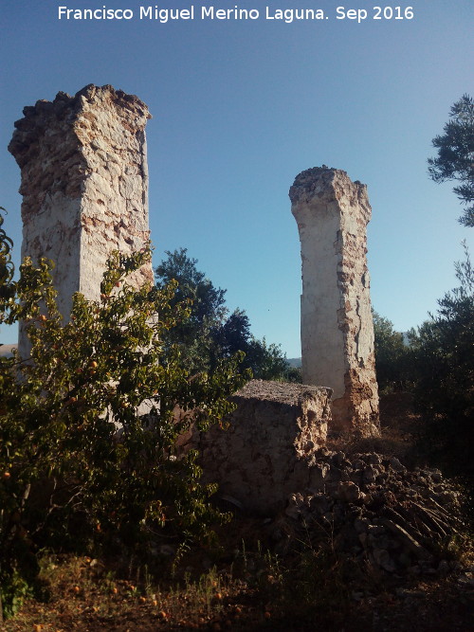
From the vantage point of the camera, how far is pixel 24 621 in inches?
144

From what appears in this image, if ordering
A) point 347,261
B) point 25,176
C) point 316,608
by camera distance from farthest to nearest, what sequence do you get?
point 347,261
point 25,176
point 316,608

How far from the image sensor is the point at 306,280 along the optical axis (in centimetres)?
1080

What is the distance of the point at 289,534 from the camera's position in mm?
5031

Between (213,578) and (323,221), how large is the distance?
8.16 m

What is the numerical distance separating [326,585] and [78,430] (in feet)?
8.94

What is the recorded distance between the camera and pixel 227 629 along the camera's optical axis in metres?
3.77

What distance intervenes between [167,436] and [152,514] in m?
0.54

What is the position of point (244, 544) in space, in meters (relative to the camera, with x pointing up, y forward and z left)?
(-2.42, 5.05, -0.08)

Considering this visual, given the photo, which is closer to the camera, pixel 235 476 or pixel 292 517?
pixel 292 517

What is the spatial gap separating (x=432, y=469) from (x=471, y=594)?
7.43ft

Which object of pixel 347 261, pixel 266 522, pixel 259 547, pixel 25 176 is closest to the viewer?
pixel 259 547

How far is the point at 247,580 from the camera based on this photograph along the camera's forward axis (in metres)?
4.50

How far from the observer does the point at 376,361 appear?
1652cm

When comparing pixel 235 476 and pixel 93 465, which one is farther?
pixel 235 476

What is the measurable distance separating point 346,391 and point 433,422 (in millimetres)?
3677

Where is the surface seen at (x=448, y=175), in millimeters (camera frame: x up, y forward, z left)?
(3364, 11438, -5080)

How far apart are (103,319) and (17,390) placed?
80 centimetres

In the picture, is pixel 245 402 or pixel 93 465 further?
pixel 245 402

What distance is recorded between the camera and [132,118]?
7195mm

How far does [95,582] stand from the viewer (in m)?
4.43

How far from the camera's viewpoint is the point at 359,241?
36.4 ft

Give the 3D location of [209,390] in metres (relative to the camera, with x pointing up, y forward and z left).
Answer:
(-0.61, 3.89, 0.23)
